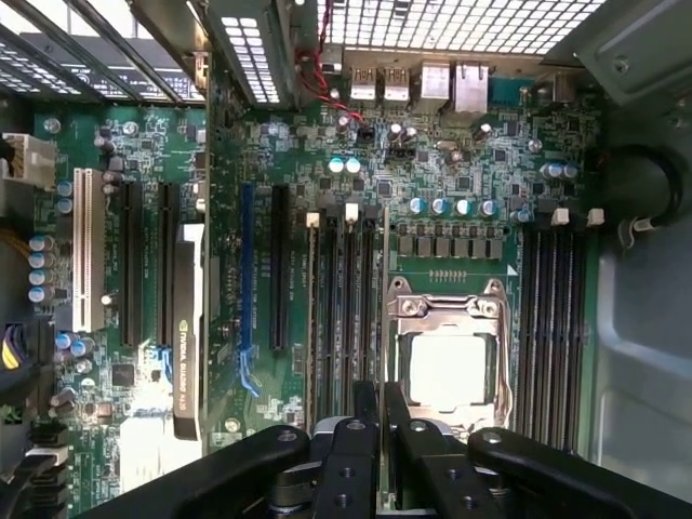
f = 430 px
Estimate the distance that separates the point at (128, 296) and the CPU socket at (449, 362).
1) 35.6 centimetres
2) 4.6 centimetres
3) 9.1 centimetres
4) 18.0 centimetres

4

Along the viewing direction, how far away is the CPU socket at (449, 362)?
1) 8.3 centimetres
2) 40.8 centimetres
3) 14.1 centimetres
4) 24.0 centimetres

4

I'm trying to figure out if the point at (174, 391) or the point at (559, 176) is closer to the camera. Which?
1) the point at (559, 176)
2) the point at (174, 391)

2

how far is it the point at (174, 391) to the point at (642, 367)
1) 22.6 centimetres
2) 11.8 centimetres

1

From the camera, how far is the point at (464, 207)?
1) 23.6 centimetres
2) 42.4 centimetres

1

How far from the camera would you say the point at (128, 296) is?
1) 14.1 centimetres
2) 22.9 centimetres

2

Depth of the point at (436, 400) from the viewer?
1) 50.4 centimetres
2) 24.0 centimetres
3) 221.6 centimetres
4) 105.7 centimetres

2

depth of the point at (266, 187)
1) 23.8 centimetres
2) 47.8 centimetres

1

